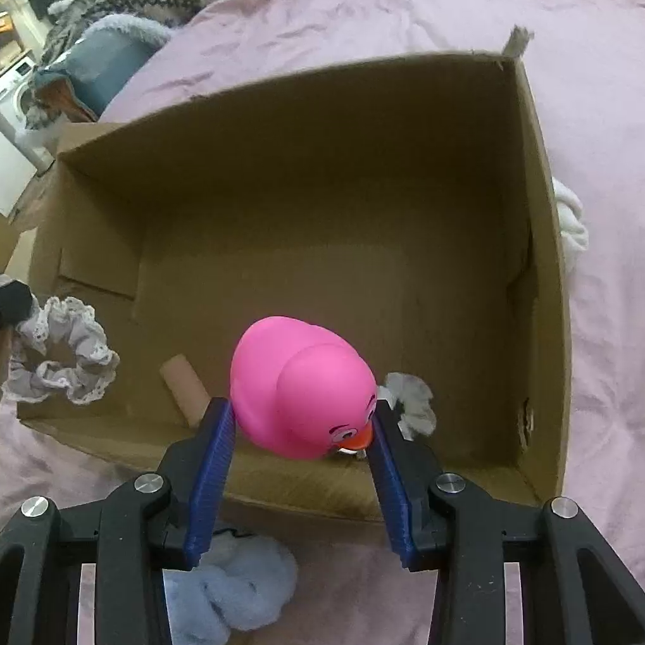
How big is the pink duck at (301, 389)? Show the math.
Actual size ≈ 4.3 cm
Endpoints: (291, 458), (311, 324)
Apparent size = √((311 − 291)² + (458 − 324)²) = 135 px
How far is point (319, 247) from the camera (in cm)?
24.9
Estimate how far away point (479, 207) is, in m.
0.214
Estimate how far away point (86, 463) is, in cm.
25.2
